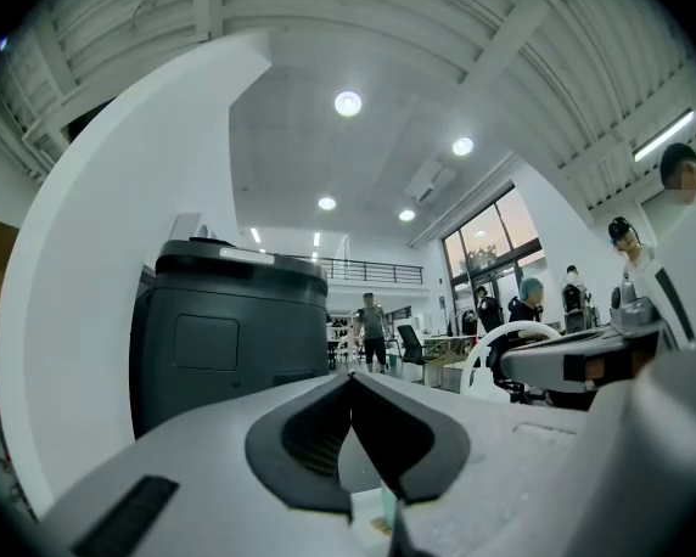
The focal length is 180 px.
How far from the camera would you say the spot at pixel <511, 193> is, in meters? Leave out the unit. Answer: 3.102
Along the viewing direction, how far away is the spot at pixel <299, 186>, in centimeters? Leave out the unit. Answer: 406.5
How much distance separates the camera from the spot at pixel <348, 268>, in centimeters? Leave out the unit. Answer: 492.9
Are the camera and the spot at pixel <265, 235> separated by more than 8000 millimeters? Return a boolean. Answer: false
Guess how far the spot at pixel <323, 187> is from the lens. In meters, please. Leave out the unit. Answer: 4.127
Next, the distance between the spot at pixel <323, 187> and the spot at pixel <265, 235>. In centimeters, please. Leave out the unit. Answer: 200.9
